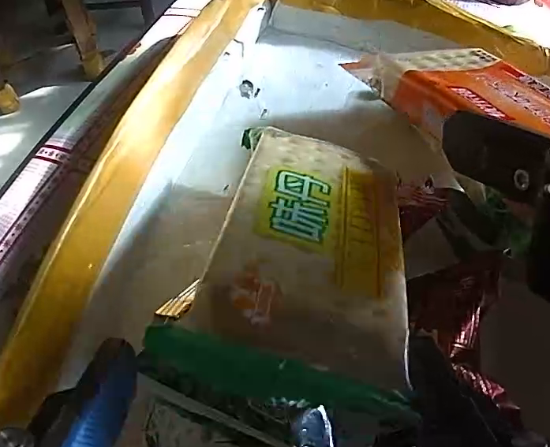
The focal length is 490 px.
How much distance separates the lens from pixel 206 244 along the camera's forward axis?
191 millimetres

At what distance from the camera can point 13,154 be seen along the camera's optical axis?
4.029 ft

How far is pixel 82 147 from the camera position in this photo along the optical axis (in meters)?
0.221

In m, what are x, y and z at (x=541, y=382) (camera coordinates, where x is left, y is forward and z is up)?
(-0.102, 0.159, -0.061)

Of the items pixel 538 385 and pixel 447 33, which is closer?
pixel 538 385

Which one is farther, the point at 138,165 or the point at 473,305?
the point at 138,165

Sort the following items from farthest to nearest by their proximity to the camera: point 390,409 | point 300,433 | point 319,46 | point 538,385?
point 319,46
point 538,385
point 300,433
point 390,409

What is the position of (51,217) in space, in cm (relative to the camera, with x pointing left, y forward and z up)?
(9.9, 19.9, 0.3)

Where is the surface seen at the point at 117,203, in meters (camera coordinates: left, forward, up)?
(0.056, 0.167, 0.007)

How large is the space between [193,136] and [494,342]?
15.2 centimetres

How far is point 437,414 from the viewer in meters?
0.085

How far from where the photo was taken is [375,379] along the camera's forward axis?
96 mm

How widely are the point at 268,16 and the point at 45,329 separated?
19.0 cm

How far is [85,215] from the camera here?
0.490 feet

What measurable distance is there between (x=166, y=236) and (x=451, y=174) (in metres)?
0.126

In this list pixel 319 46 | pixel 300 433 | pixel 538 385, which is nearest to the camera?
pixel 300 433

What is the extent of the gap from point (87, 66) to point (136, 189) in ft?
4.350

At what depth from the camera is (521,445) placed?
0.069 meters

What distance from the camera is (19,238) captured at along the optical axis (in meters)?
0.194

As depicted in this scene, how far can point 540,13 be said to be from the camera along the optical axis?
28.8cm

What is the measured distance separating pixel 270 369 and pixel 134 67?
21.0 cm

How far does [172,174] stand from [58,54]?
148.2 cm

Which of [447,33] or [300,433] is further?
[447,33]
